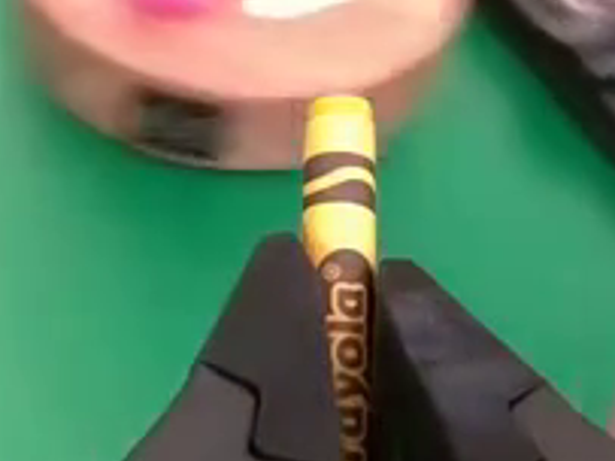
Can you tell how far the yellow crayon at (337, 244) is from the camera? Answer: about 0.105 m
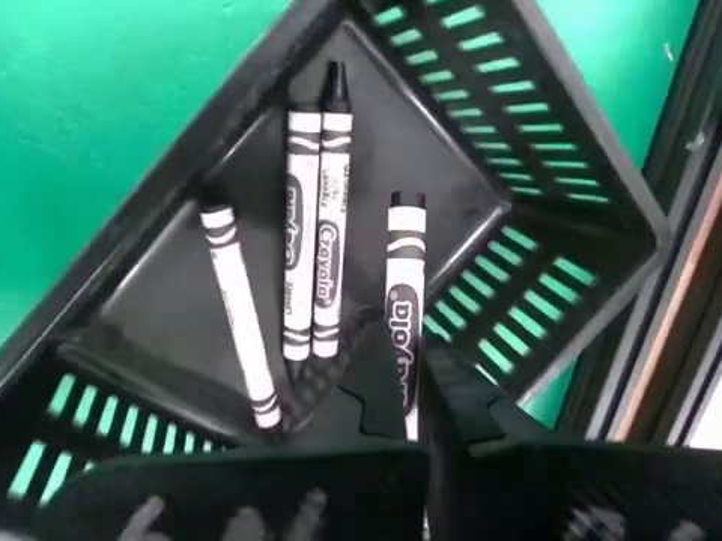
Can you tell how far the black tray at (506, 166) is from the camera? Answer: about 0.155 m
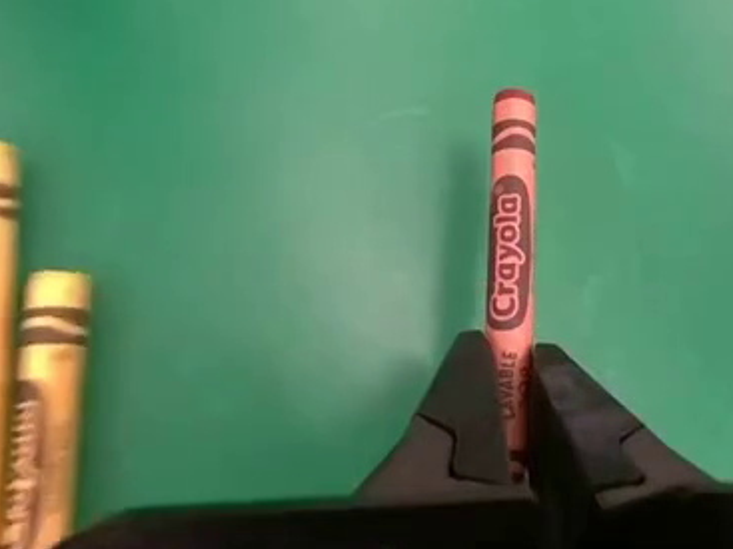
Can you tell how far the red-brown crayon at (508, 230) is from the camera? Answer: about 0.113 m
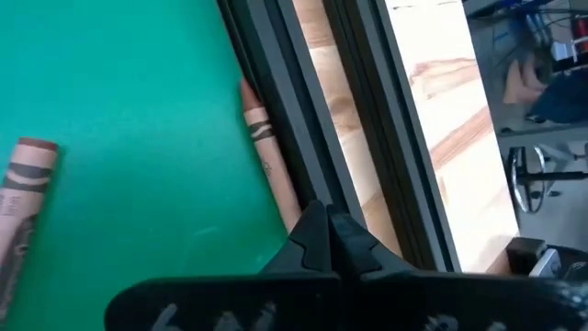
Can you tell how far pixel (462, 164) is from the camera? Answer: about 0.186 m
